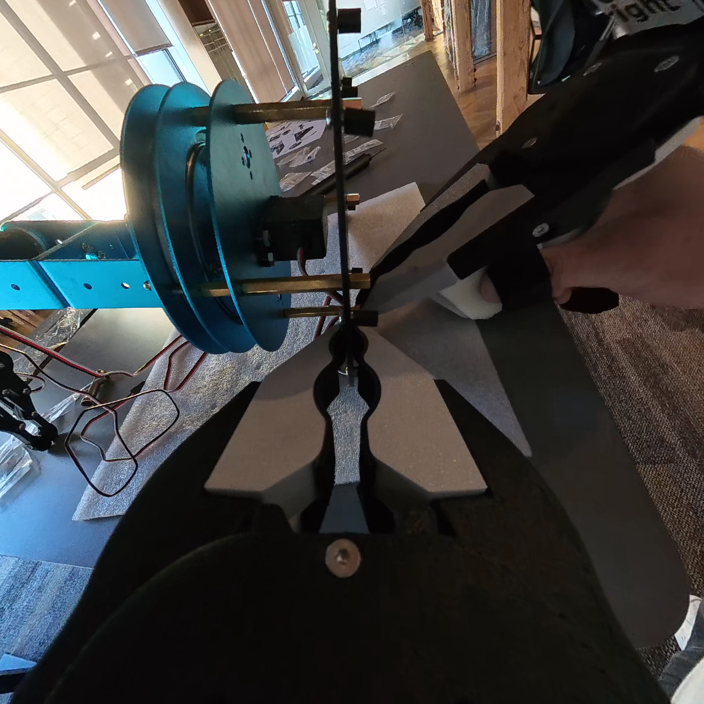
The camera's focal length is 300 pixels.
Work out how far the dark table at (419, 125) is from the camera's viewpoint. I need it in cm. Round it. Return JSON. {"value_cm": 46}
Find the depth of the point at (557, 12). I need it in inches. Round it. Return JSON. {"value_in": 71}
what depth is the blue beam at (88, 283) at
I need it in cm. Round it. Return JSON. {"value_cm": 14}
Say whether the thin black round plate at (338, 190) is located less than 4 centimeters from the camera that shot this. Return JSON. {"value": false}
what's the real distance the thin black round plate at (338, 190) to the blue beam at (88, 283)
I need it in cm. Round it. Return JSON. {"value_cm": 13}
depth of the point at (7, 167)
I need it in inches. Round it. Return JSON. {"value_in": 110}
